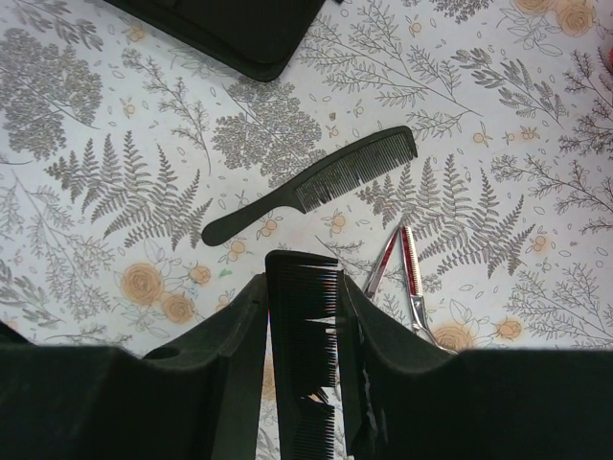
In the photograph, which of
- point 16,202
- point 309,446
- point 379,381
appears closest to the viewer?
point 379,381

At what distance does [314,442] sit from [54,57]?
0.379 m

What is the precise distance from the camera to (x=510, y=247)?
1.084 ft

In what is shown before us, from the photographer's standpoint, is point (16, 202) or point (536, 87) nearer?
point (536, 87)

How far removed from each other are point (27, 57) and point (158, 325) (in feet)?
0.885

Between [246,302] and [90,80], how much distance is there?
0.326 meters

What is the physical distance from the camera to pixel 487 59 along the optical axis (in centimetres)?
31.6

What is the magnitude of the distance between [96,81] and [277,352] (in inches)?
12.29

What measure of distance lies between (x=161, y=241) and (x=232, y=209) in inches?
2.86

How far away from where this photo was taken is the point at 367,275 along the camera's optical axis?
13.36 inches

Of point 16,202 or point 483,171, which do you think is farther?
point 16,202

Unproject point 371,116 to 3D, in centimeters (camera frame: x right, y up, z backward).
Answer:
(5.6, 10.2, -32.5)

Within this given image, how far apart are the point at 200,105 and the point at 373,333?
0.301 metres

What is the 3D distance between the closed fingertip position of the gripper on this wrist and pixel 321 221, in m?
0.190

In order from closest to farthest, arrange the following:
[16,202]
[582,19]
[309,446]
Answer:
1. [309,446]
2. [582,19]
3. [16,202]

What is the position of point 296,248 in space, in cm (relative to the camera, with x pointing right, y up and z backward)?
(-0.9, -1.3, -34.0)

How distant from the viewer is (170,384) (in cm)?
4.4

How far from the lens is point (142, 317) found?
35.3cm

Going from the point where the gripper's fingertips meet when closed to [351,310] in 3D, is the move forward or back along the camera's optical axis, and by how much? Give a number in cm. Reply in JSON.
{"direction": "back", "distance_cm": 4.6}

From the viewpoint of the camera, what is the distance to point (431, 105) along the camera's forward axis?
0.322 m

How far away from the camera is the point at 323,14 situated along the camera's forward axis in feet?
1.045

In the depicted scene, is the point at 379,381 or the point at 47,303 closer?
the point at 379,381

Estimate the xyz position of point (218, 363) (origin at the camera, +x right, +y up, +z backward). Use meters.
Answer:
(-0.015, -0.022, -0.065)

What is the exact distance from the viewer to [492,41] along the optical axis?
0.314 metres

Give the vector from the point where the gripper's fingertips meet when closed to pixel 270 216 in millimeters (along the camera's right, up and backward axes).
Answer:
(-31, 35, -189)

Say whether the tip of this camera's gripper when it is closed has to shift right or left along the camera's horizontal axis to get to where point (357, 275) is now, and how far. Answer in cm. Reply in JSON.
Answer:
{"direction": "right", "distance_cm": 4.7}

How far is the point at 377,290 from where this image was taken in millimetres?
340
